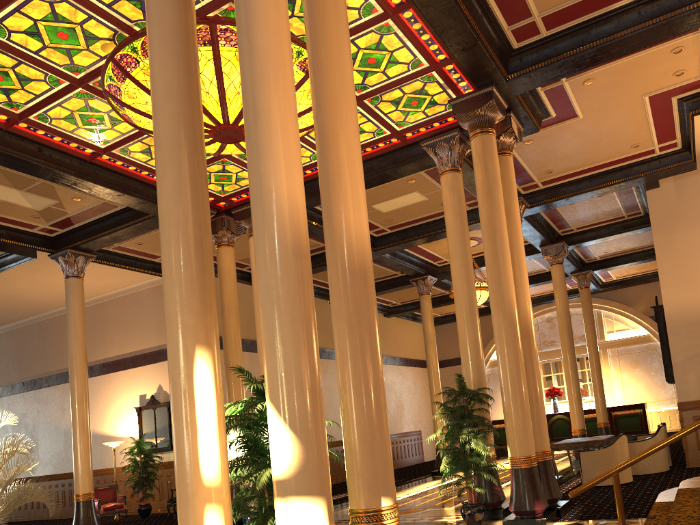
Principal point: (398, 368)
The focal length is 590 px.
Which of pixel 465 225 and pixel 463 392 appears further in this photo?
pixel 465 225

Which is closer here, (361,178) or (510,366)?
(361,178)

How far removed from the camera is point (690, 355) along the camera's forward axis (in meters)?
12.2

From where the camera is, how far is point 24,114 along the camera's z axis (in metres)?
7.86

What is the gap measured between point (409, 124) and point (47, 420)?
15023 millimetres

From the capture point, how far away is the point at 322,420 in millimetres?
3649

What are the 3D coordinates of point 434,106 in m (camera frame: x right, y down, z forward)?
(0.51, -3.92, 8.92)

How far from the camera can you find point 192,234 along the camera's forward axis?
4075 millimetres

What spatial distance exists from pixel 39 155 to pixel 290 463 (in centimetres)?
784

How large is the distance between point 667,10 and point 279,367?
6.70 m

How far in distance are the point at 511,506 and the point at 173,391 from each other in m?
5.08

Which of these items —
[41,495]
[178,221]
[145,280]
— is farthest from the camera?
[145,280]

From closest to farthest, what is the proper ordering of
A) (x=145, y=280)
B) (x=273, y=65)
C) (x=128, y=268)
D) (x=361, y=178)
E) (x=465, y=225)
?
(x=273, y=65), (x=361, y=178), (x=465, y=225), (x=128, y=268), (x=145, y=280)

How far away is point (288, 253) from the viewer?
3650 mm

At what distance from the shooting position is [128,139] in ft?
28.8

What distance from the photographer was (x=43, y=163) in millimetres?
8740

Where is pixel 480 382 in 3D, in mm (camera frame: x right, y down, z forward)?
(1257, 212, 8933)

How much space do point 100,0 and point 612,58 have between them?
6.06 metres

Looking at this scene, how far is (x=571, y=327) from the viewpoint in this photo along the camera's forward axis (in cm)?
1577

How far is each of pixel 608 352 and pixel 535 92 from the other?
645 inches

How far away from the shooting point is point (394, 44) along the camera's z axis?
7369 mm

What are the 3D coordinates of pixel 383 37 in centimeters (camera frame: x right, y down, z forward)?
(-21, -401, 720)

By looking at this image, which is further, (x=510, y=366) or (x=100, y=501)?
(x=100, y=501)
